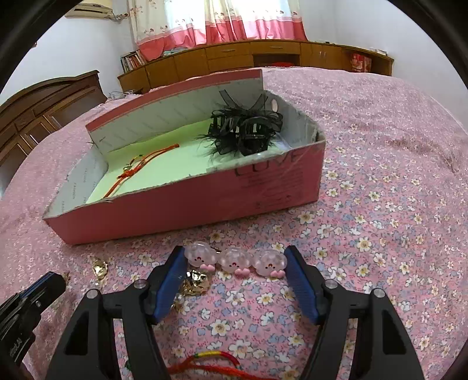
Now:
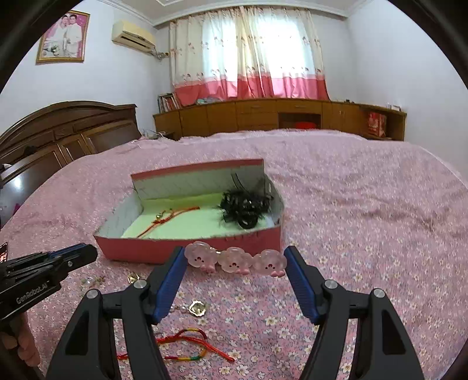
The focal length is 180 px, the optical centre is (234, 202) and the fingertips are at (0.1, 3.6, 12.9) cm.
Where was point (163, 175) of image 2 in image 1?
[126, 114]
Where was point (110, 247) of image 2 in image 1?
[66, 227]
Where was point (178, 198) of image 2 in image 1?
[149, 139]
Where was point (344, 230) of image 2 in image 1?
[381, 158]
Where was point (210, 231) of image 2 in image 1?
[199, 168]
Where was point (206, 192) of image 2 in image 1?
[187, 123]
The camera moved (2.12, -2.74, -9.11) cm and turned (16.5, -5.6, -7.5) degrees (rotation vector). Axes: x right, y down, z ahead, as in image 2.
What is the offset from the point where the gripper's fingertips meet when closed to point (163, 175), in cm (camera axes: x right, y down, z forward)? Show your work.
In image 1: (126, 114)
Lens distortion: too large to triangulate
Depth ~ 33.2 cm
Right of the camera ~ -14.1 cm
Down from the camera ~ -5.4 cm
From the fingertips = (right, down, depth) - fingertips = (-14.1, -5.4, 33.2) - (0.1, 3.6, 12.9) = (-14.2, -9.0, 20.3) cm
Between the fingers? no
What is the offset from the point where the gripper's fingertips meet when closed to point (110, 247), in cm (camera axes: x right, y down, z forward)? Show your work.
In image 1: (66, 227)
Lens distortion: too large to triangulate
Depth ~ 21.4 cm
Right of the camera ~ -18.5 cm
Down from the camera ~ 6.6 cm
From the fingertips = (right, down, depth) - fingertips = (-18.5, 6.6, 21.4) - (0.1, 3.6, 12.9) = (-18.6, 3.0, 8.5) cm
Between the fingers? no
